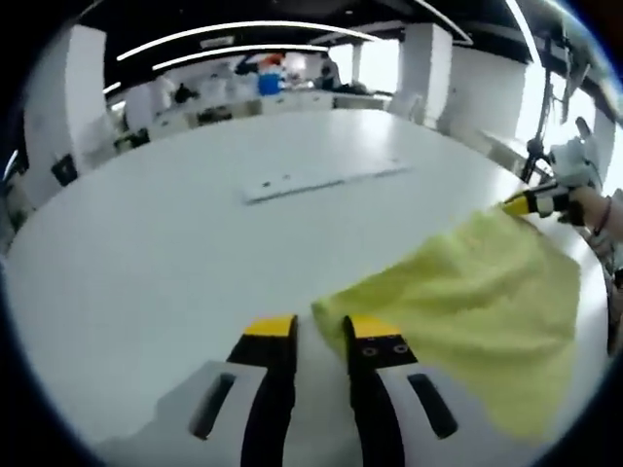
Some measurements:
Depth estimate for the white table @ (x=146, y=263), please. I need it in mm. A rough figure will do. Tell me briefly.
Answer:
Estimated at 141 millimeters.
Need the farther of the yellow garment @ (x=467, y=302) and the long white strip @ (x=321, y=177) from the camera. Tell me briefly.
Answer:
Looks like the long white strip.
I'm trying to tell which is farther from the camera, the surface at (x=258, y=171) or the surface at (x=245, y=69). Tell me briefly.
Answer:
That's the surface at (x=245, y=69).
What distance separates the surface at (x=404, y=234) from the camera? I need it in mm. A rough figure will do. Tell me briefly.
Answer:
Roughly 186 millimeters.
Give the depth of the surface at (x=239, y=308) relative to the camera. I need it in mm. A rough figure will do. Tell me briefly.
Answer:
The depth is 123 millimeters.
Measure the white table @ (x=146, y=263) to the surface at (x=219, y=118), straight line. I need it in mm. A rough figure will do. Tell me briefly.
Answer:
Somewhere around 4334 millimeters.
